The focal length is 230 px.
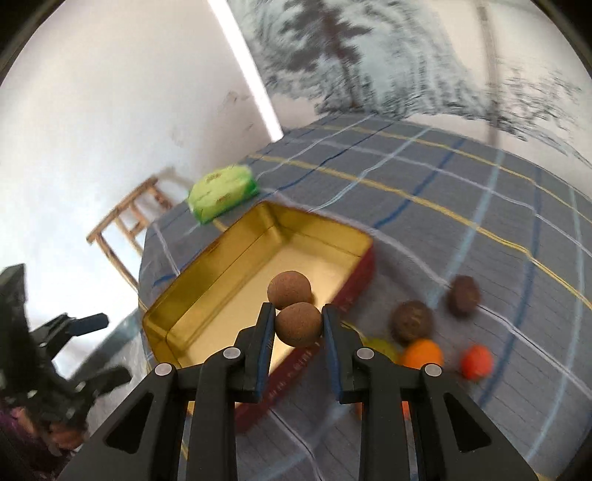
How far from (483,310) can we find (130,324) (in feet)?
5.201

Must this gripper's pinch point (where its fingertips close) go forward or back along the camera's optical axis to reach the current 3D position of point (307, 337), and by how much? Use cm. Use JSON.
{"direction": "back", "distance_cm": 2.5}

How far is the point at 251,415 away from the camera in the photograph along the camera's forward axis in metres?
0.153

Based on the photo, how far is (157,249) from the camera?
16.37 inches

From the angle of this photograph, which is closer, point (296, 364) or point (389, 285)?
point (296, 364)

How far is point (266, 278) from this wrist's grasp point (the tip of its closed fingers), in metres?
0.158

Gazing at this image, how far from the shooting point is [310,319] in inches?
4.24

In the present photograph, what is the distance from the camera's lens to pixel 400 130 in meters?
0.483

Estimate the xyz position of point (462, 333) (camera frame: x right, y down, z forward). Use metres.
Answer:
(0.156, 0.077, 0.162)

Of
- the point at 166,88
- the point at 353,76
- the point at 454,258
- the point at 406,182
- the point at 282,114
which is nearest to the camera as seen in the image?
the point at 454,258

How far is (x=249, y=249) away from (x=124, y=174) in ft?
3.016

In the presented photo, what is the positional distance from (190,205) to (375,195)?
0.329 metres

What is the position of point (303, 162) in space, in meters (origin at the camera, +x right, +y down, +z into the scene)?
(0.014, -0.192, 0.472)

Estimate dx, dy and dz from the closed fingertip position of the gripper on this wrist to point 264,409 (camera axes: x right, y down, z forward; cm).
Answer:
(-3.0, 10.4, 3.6)

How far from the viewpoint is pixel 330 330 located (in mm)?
94

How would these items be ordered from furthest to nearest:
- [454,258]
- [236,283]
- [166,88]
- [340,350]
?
1. [166,88]
2. [236,283]
3. [454,258]
4. [340,350]

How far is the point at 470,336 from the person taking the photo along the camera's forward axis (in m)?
0.156

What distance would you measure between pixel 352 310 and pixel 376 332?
0.115 feet

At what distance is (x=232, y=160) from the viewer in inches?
43.02

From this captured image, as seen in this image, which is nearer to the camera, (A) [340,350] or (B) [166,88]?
(A) [340,350]

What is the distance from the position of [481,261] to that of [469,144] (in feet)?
1.187

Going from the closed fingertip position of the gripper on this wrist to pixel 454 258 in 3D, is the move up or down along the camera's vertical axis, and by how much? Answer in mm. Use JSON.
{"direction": "up", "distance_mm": 27}

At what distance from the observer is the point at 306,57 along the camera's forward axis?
0.637 m

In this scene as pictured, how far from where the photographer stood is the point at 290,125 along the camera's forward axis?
101.4 centimetres

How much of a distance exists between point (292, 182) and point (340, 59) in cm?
56.9

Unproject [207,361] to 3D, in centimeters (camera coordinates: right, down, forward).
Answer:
(-3.2, 3.9, 7.0)
